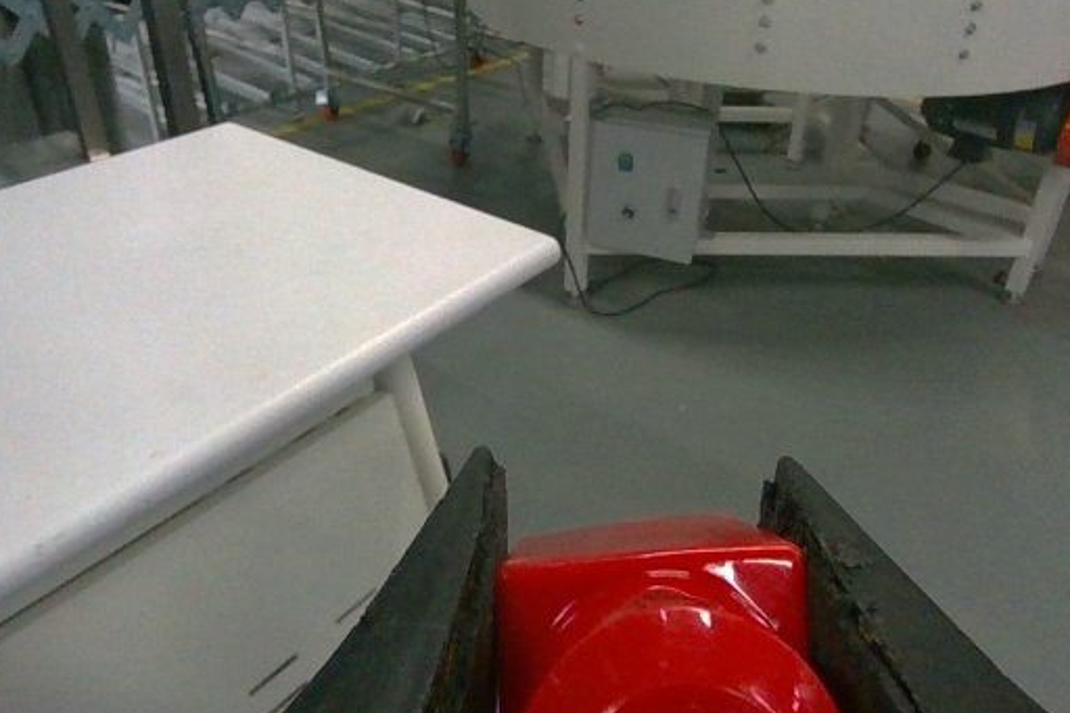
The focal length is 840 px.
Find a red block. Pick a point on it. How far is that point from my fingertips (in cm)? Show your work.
Where the fingertips would meet: at (625, 486), depth ≈ 10.1 cm
Red block: at (648, 638), depth ≈ 6.9 cm
Forward = object depth − fingertip depth = 6.9 − 10.1 = -3.2 cm
Right of the fingertips ≈ -0.1 cm
Down from the fingertips ≈ 0.5 cm
Straight-line distance = √(forward² + right² + down²) = √((-3.2)² + (-0.1)² + 0.5²) = 3.2 cm
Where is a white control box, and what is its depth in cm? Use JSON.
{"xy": [640, 185], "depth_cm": 183.4}
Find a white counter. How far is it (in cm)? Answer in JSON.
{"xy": [126, 314], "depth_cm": 61.7}
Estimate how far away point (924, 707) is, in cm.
6.0
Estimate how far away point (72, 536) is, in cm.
44.0
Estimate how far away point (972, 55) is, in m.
1.56
